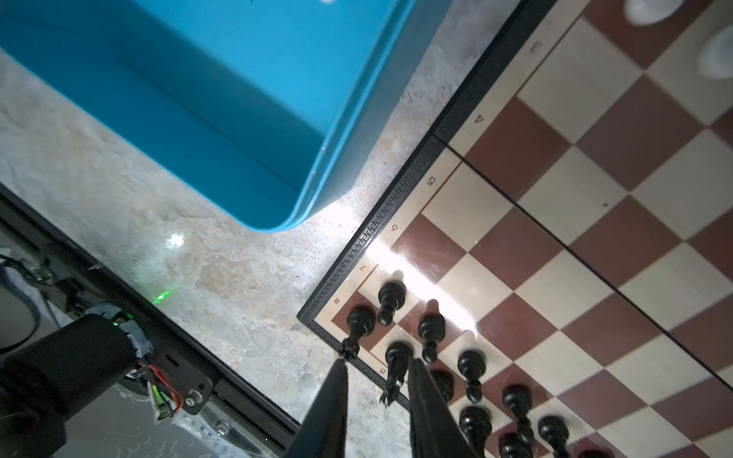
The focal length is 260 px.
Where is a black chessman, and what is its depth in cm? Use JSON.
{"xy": [360, 320], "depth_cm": 15.7}
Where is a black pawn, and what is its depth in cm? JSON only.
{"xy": [472, 366], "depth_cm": 14.9}
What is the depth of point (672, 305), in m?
0.120
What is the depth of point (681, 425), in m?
0.137
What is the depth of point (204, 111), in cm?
16.1
